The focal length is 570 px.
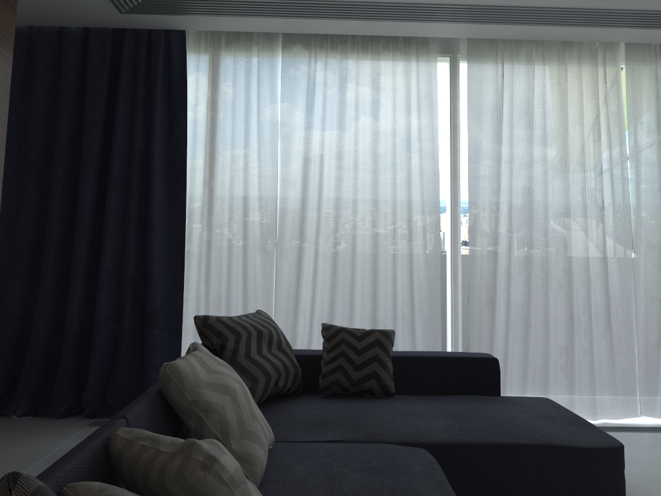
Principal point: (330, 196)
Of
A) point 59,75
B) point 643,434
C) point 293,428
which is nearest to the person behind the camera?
point 293,428

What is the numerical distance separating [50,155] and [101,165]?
0.34m

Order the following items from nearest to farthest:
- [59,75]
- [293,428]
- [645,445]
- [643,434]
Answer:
[293,428] < [645,445] < [643,434] < [59,75]

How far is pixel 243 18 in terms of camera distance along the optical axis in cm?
367

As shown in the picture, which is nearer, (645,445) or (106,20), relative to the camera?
(645,445)

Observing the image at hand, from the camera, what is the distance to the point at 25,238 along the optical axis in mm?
3698

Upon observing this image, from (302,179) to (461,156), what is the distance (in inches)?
46.3

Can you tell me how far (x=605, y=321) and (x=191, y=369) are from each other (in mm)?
3007

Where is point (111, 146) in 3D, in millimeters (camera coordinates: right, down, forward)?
(-1454, -337, 3782)

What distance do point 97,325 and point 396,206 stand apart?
2.08 meters

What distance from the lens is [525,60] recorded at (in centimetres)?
396

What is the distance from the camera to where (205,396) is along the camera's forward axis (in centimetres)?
175

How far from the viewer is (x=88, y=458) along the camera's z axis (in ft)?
3.95

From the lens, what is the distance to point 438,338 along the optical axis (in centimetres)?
380

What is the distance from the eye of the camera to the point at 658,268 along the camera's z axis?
3.80 metres

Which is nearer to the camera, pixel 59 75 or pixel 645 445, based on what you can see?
pixel 645 445

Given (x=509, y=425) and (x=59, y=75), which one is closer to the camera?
(x=509, y=425)

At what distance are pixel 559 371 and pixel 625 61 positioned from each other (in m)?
2.19

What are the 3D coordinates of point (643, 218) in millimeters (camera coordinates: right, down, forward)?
(2153, 148, 3918)

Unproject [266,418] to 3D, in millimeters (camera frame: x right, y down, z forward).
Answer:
(-278, 970, 2497)

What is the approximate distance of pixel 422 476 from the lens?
6.29ft

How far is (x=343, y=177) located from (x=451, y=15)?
1.25m

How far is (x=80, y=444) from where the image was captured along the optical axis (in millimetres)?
1259
